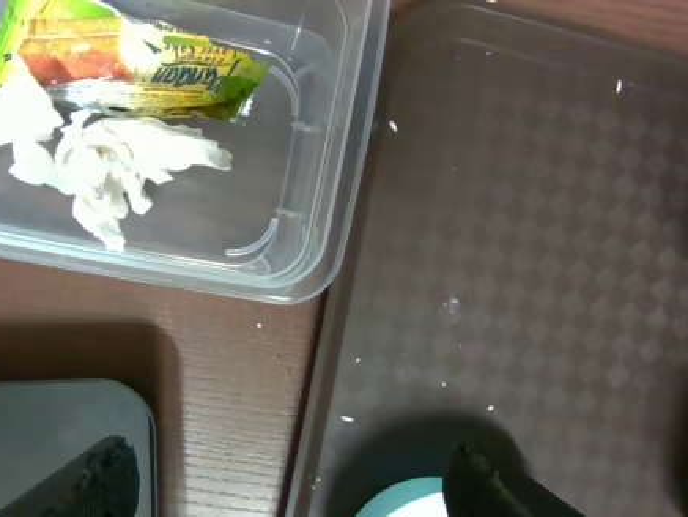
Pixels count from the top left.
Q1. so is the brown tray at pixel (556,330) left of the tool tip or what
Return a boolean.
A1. false

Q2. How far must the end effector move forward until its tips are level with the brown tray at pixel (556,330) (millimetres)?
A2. 176 mm

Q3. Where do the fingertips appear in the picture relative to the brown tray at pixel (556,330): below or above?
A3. below

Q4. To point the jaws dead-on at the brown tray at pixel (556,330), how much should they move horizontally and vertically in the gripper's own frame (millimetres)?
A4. right 151 mm, down 77 mm

